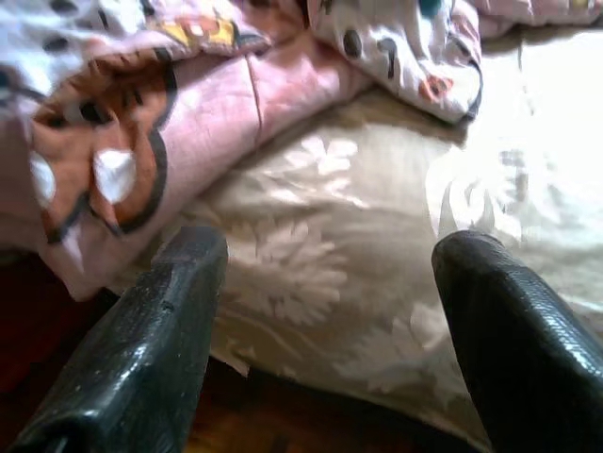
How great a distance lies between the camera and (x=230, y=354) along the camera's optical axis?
1.341ft

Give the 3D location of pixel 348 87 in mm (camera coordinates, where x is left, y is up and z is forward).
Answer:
(-39, 118, 320)

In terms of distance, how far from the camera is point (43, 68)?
32.6 cm

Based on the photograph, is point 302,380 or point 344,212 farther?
point 302,380

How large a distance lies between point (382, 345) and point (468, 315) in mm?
213

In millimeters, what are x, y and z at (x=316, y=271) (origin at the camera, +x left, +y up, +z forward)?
(-10, -33, 281)

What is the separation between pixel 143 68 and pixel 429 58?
0.237m

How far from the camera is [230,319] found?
1.153 feet

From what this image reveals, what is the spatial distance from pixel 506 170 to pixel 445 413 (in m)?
0.209

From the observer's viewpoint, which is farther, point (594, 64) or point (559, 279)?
point (594, 64)

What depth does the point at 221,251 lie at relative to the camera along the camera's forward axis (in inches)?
3.62

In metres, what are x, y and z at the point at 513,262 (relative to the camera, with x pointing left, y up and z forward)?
(-0.042, -0.007, 0.075)

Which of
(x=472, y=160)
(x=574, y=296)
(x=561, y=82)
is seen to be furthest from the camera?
(x=561, y=82)

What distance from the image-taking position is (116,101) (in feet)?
0.949

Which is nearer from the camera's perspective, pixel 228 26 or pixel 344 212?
pixel 344 212

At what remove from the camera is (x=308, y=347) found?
324mm

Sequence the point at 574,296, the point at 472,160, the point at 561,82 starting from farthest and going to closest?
the point at 561,82 → the point at 472,160 → the point at 574,296

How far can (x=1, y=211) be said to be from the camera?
1.092 feet

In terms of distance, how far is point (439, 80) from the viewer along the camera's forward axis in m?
0.316

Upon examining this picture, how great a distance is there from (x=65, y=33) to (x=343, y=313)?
35.5 centimetres

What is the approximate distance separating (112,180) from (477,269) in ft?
0.842

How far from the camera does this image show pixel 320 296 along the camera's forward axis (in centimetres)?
28.3

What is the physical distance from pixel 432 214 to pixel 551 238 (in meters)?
0.084
